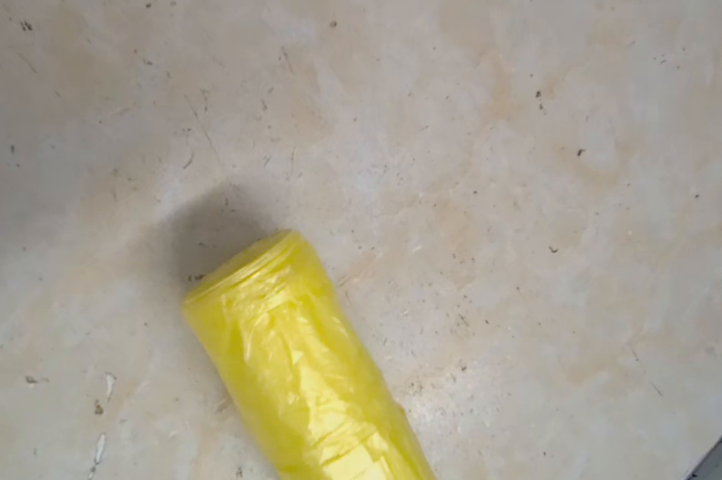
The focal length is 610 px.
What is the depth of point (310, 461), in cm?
24.8
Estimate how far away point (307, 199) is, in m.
0.32
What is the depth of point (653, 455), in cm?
37.1
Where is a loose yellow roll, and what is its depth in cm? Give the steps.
Pixel: (318, 422)
Opposite edges: (274, 467), (394, 399)
Size in pixels = √((394 − 274)² + (467 − 399)²) = 138 px
Real size ≈ 5.7 cm
Distance = focal length × real size ÷ size in pixels = 610 × 5.7 ÷ 138 = 25.2 cm
